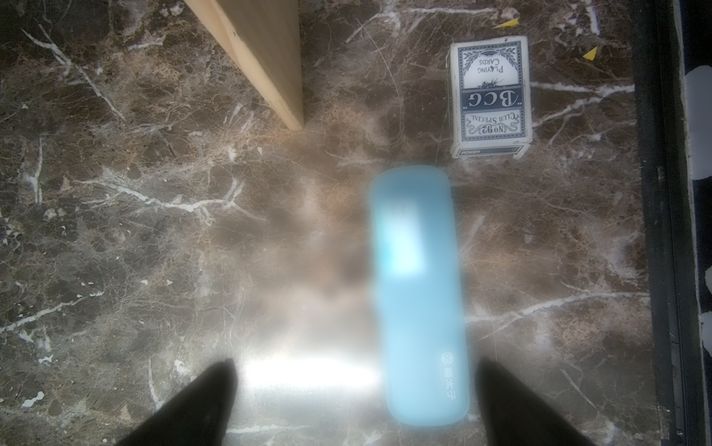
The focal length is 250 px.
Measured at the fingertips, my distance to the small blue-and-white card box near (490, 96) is 24 cm.
